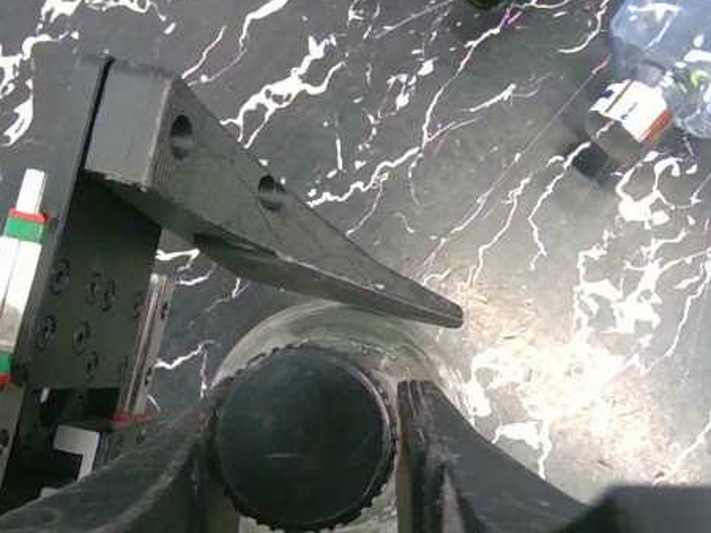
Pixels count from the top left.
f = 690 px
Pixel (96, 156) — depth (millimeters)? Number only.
128
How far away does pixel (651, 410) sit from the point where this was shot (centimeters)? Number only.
33.5
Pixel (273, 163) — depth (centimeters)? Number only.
37.8
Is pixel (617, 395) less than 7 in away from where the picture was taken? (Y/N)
N.
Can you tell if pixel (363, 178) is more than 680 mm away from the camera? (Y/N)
N.
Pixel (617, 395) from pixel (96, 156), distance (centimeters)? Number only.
28.9
